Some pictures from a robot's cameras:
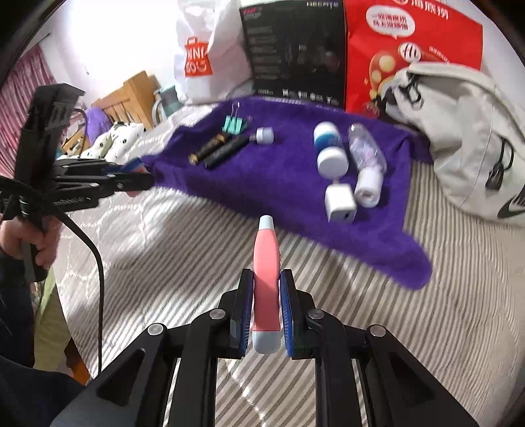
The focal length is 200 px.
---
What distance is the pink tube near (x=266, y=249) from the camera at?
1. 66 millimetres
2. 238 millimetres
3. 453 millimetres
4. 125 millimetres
4. 125 millimetres
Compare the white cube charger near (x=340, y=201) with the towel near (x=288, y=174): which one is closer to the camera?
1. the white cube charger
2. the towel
1. the white cube charger
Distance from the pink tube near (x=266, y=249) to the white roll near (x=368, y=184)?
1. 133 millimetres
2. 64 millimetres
1. 133 millimetres
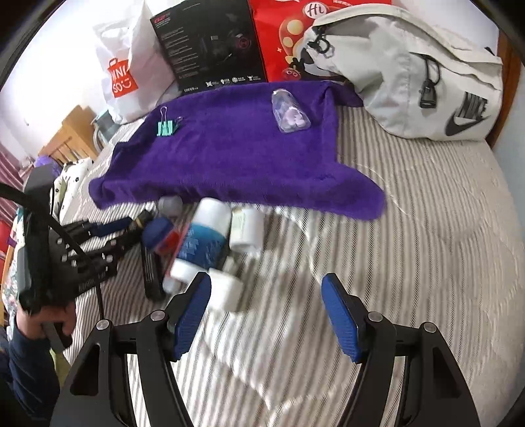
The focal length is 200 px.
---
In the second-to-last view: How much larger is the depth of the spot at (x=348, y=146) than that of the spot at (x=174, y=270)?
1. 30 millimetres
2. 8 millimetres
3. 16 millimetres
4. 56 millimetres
4. 56 millimetres
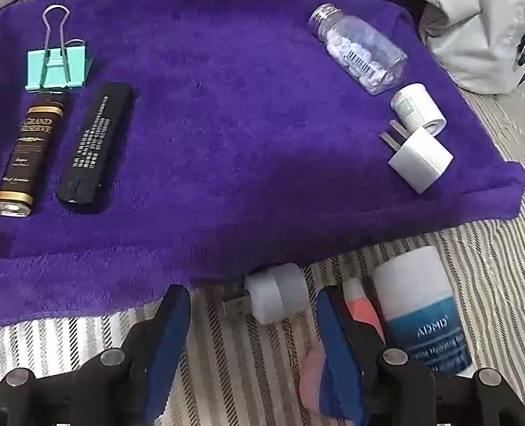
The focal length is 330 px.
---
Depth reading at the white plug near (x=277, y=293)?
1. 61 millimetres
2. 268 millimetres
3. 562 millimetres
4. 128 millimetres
4. 128 millimetres
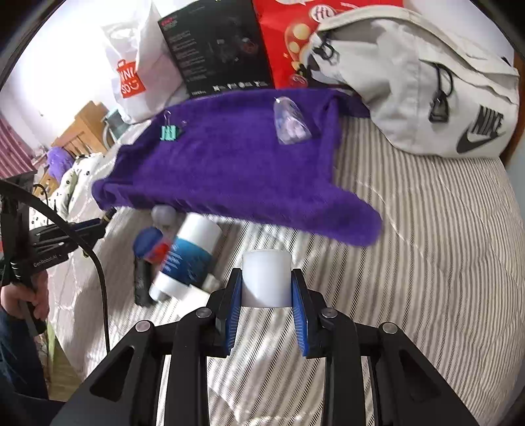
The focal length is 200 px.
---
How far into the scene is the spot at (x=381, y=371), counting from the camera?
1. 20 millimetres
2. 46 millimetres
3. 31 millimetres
2. 46 millimetres
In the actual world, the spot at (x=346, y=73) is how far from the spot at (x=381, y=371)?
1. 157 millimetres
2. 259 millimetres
2. 259 millimetres
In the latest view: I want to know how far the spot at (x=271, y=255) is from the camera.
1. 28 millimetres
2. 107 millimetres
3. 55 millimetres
2. 107 millimetres
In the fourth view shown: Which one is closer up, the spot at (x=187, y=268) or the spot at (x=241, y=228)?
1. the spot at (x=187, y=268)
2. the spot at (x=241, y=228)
1. the spot at (x=187, y=268)
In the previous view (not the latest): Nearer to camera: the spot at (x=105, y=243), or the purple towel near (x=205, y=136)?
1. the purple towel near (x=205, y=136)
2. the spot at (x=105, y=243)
2. the spot at (x=105, y=243)
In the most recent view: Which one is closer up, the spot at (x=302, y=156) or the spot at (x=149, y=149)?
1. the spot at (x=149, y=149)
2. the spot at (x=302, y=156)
2. the spot at (x=302, y=156)
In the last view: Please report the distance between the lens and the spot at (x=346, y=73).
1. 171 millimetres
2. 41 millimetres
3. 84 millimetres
1. 171 millimetres
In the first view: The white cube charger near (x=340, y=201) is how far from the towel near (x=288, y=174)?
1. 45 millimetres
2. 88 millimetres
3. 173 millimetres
2. 88 millimetres
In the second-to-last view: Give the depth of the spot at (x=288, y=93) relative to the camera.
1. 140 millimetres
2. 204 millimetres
2. 204 millimetres
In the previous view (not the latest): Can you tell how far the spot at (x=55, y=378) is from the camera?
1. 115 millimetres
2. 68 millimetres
2. 68 millimetres
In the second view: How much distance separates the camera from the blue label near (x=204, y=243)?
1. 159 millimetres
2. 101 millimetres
1. 159 millimetres
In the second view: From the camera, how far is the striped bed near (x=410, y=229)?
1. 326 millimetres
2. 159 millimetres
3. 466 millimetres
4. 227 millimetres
2. 159 millimetres
